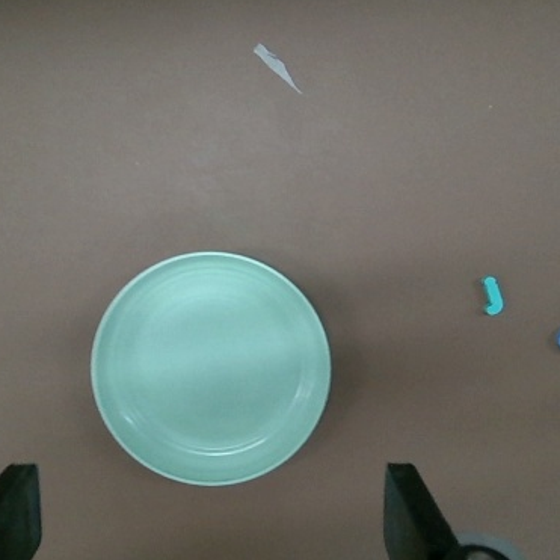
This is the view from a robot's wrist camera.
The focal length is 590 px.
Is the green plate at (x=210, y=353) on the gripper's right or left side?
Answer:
left
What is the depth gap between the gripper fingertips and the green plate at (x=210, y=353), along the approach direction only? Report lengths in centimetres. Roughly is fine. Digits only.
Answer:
34
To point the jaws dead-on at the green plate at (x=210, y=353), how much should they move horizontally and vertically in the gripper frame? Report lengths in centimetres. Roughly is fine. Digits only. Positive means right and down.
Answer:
[-3, 5]
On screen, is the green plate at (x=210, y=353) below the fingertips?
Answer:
no
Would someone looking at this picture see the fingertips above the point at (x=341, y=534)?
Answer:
yes
